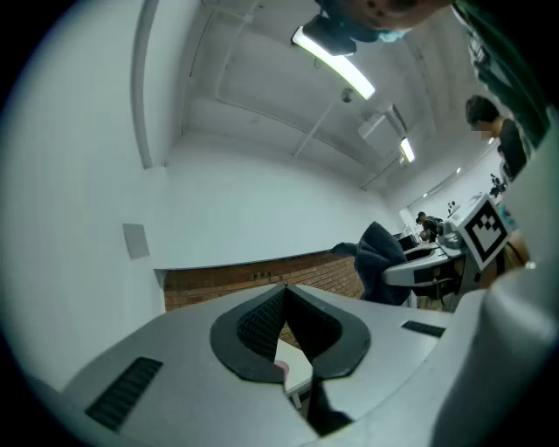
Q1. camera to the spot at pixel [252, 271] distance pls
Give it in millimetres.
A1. Close to 1141 millimetres.

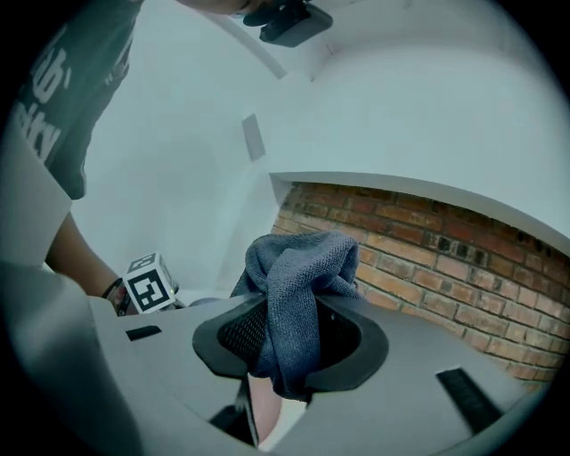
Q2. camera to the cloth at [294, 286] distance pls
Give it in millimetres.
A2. Close to 80 millimetres.

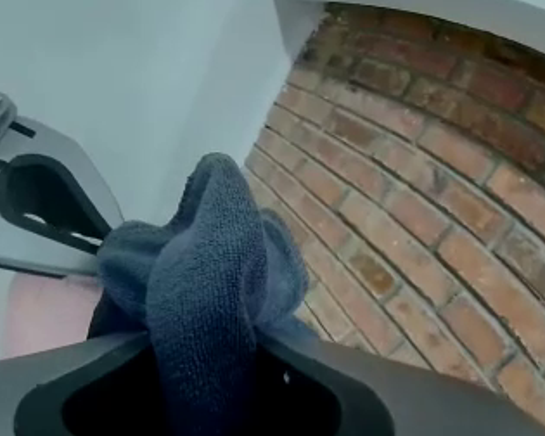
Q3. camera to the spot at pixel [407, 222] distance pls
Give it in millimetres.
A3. Close to 434 millimetres.

